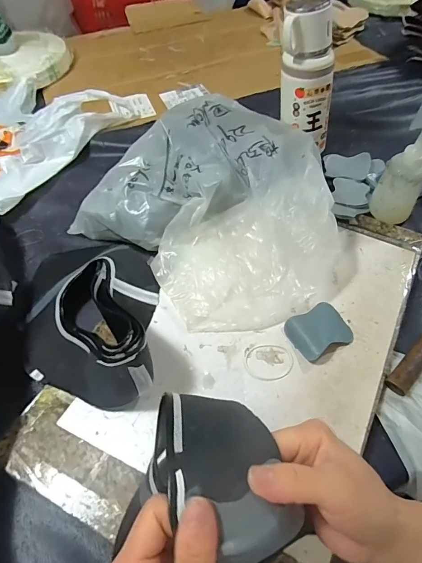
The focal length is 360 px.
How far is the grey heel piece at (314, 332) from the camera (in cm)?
43.9
